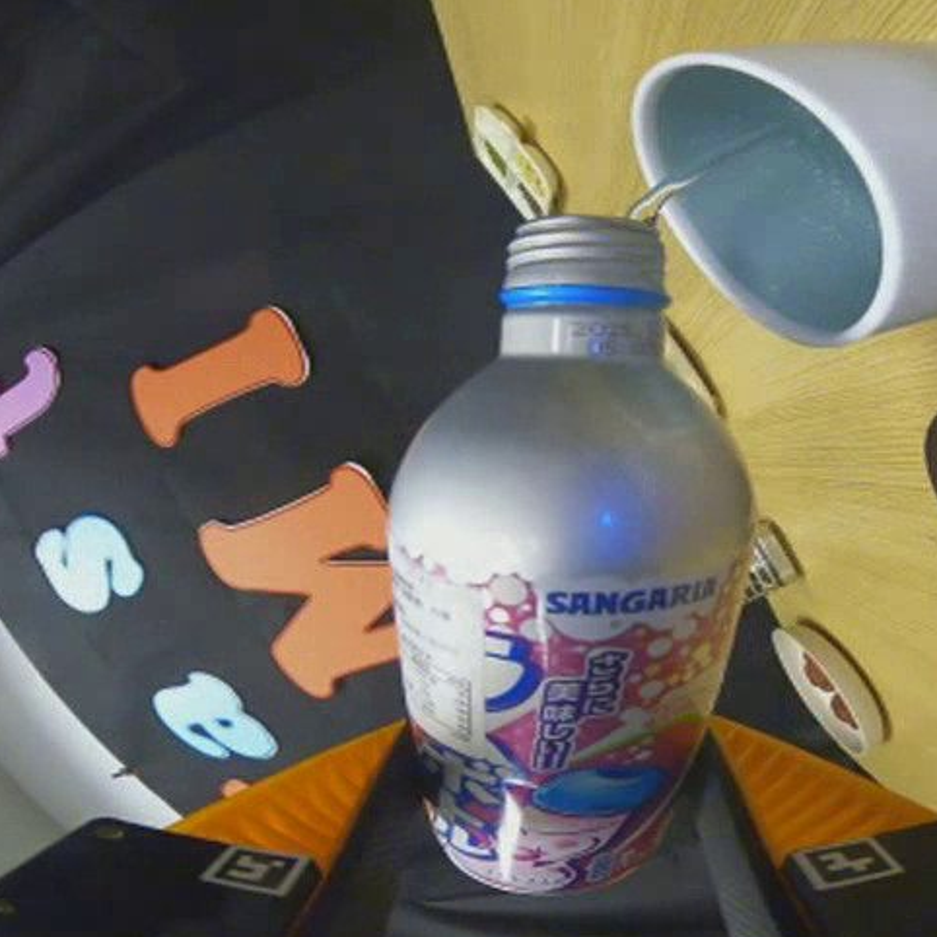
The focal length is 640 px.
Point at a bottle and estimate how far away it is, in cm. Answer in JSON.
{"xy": [572, 516], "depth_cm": 8.8}
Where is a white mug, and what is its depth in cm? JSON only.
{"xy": [936, 181], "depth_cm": 6.5}
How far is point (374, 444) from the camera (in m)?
0.885
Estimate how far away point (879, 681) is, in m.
0.466
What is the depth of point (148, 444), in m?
0.849
